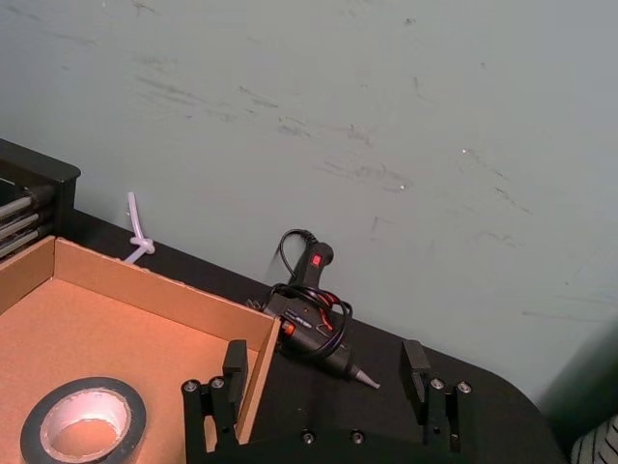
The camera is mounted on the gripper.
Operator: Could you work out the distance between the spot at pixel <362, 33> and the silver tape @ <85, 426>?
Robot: 348 millimeters
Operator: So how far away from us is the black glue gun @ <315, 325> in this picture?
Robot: 332 millimeters
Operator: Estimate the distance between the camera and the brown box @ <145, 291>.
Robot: 317 millimeters
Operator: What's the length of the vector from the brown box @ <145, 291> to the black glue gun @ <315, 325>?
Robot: 147 millimeters
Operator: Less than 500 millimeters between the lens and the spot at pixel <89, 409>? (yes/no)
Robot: yes
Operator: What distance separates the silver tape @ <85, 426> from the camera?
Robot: 230 millimeters
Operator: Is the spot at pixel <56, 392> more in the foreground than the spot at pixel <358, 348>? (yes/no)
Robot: yes
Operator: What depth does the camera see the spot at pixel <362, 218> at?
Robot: 381 millimeters
